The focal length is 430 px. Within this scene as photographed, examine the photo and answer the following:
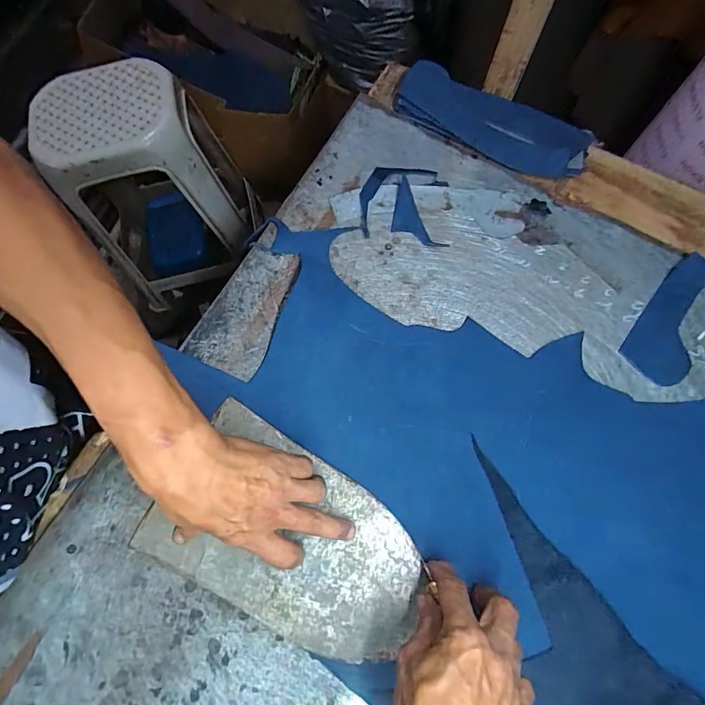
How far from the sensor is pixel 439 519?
1.286 ft

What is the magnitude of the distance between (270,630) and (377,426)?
0.196m

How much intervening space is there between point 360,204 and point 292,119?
1.045 meters

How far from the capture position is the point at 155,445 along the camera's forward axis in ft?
0.899

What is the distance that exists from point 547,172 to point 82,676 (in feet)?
2.158

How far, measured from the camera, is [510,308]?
451mm

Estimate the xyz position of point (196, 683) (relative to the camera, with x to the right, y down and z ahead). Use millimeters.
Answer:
(-129, 271, 359)

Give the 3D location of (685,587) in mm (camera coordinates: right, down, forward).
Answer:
(291, 205, 383)

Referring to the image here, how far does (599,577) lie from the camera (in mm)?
384

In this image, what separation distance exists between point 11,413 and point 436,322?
1.221ft

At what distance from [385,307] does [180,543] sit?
0.959ft

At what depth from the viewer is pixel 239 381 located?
0.424 metres

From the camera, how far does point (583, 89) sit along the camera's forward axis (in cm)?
115.7

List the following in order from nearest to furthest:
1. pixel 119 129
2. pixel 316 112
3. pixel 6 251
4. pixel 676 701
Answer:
pixel 6 251
pixel 676 701
pixel 119 129
pixel 316 112

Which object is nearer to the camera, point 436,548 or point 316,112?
point 436,548

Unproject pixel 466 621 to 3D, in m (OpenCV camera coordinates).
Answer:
(0.076, 0.181, 0.296)

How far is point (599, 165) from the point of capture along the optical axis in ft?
1.599

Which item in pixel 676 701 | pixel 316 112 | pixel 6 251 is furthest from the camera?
pixel 316 112

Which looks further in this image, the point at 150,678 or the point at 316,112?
the point at 316,112

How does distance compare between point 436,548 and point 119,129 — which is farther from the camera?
point 119,129

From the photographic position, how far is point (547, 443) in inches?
16.38

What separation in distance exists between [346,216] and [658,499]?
41.3cm

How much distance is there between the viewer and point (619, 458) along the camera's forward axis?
41.3 cm
